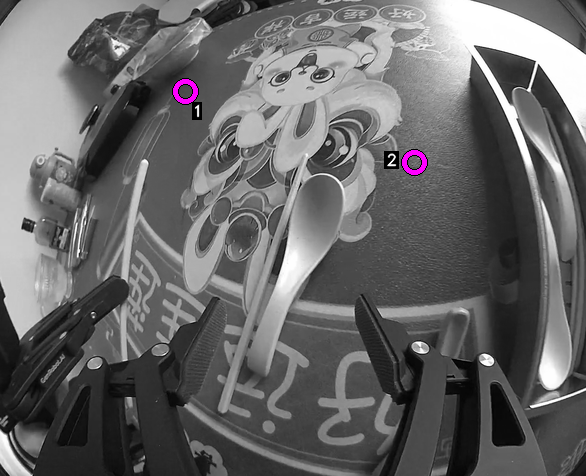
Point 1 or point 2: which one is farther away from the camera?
point 1
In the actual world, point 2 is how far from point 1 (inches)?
14.9
